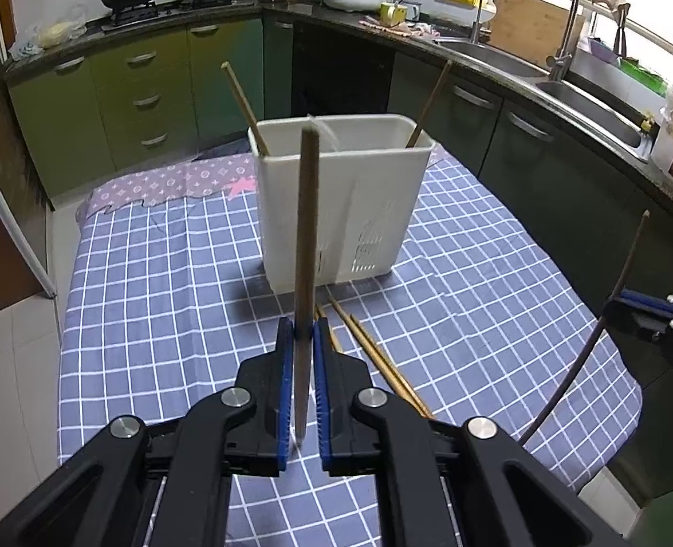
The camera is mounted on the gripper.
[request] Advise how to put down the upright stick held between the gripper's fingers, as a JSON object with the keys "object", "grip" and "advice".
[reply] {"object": "thin brown stick", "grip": "light but steady pinch", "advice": "Keep it upright, lift it clear of the container's rim, lower it inside and then open the fingers slowly."}
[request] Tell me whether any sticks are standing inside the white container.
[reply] Yes, there are sticks standing in the white container.
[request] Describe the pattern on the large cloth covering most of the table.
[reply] White grid lines on blue
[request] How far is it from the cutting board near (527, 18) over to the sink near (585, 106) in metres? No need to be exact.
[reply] 0.49 meters
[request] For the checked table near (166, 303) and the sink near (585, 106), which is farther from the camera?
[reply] the sink
